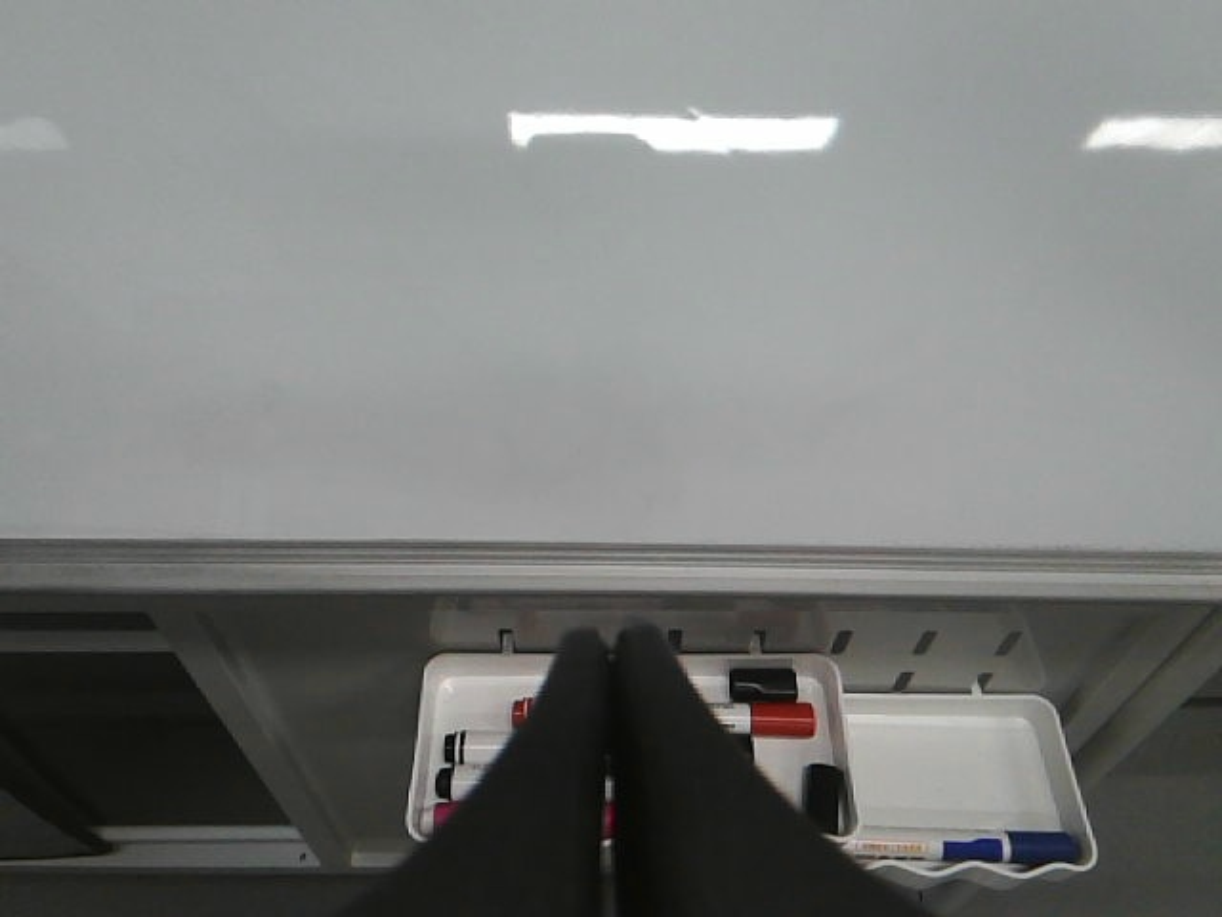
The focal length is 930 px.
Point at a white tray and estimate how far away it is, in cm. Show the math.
Pixel: (978, 763)
Opposite edges: (969, 696), (969, 881)
Size in pixels = 881 - 696 = 185 px
Actual size ≈ 8.8 cm
Distance = focal length * actual size / size in pixels = 930 * 8.8 / 185 = 44.2 cm
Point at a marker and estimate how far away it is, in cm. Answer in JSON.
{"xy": [766, 721], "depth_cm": 44.1}
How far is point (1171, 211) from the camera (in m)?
0.288
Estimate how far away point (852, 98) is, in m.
0.276
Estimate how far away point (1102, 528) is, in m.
0.327
